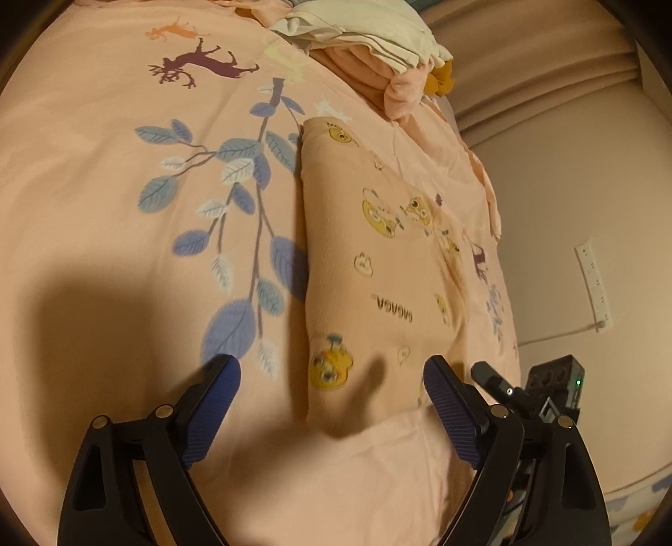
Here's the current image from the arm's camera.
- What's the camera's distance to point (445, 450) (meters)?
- That's 0.206 meters.
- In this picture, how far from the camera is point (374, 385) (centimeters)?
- I'd estimate 12.6 centimeters.
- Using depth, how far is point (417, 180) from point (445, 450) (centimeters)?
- They're about 37.7 centimeters apart.
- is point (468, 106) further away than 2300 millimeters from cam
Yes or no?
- No.
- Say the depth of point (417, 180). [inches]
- I'd estimate 14.8 inches.
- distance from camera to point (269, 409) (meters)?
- About 0.109 meters from the camera.
